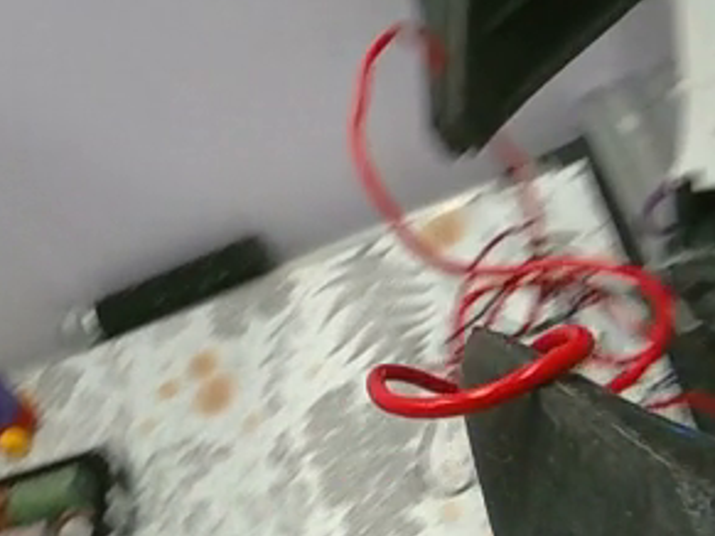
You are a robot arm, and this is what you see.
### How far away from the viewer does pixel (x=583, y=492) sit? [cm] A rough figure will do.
11

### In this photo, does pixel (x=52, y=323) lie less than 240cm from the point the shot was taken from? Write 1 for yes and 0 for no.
1

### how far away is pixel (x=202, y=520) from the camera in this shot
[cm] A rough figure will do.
75

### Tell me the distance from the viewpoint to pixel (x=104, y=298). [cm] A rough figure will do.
95

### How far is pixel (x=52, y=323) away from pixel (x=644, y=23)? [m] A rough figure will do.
0.62

